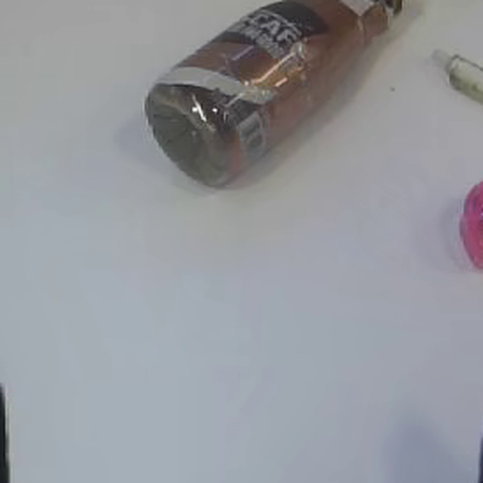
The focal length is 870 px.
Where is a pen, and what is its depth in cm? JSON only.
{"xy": [469, 78], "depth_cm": 44.6}
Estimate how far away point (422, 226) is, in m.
0.40
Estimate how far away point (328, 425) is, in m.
0.35
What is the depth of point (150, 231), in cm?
41.8
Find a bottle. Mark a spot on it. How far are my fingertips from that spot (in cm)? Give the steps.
Where the fingertips would meet: pixel (243, 440), depth ≈ 12.0 cm
Bottle: pixel (228, 104), depth ≈ 38.7 cm
Forward = object depth - fingertip depth = 38.7 - 12.0 = 26.7 cm
Right of the fingertips ≈ -0.2 cm
Down from the fingertips ≈ -8.0 cm
Distance = √(forward² + right² + down²) = √(26.7² + (-0.2)² + (-8.0)²) = 27.9 cm
